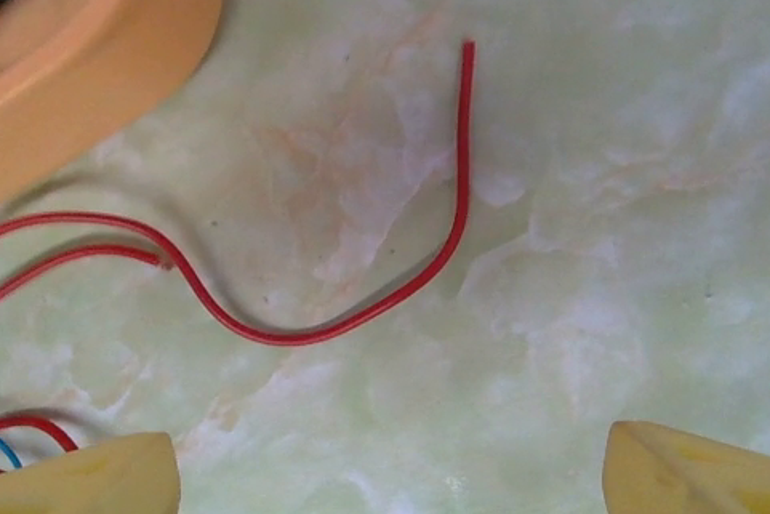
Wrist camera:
Image up/down needed from the tool axis for the orange bin near <71, 69>: Up
the orange bin near <71, 69> horizontal side vs hand: Left
depth at the orange bin near <71, 69>: 5.1 inches
